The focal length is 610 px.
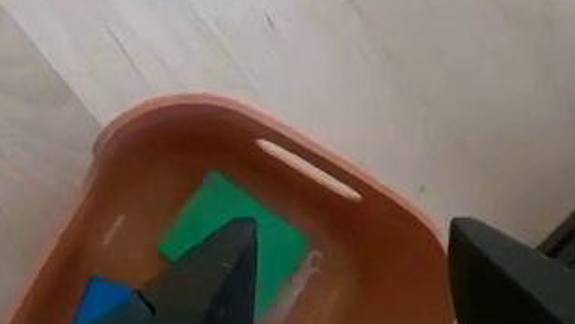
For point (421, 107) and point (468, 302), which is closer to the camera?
point (468, 302)

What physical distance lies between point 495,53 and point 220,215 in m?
0.119

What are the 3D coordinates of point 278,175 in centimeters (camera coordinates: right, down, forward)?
(-0.3, 0.4, 20.1)

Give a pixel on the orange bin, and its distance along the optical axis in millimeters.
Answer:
(386, 235), 186 millimeters

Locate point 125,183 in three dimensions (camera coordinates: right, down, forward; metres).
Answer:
(-0.051, 0.007, 0.192)

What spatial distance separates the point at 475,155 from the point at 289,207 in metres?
0.073

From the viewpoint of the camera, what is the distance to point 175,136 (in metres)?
0.184

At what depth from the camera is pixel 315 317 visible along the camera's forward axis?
208 millimetres

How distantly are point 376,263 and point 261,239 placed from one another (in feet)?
0.127

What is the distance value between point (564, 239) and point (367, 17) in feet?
0.359

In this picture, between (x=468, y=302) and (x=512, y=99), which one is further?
(x=512, y=99)

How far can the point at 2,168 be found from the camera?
0.188 m

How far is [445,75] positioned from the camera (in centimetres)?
21.9

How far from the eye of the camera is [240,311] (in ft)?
0.296

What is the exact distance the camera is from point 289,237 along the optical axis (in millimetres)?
202

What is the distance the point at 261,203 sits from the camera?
0.200m

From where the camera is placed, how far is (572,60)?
0.231 m

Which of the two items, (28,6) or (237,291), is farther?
(28,6)
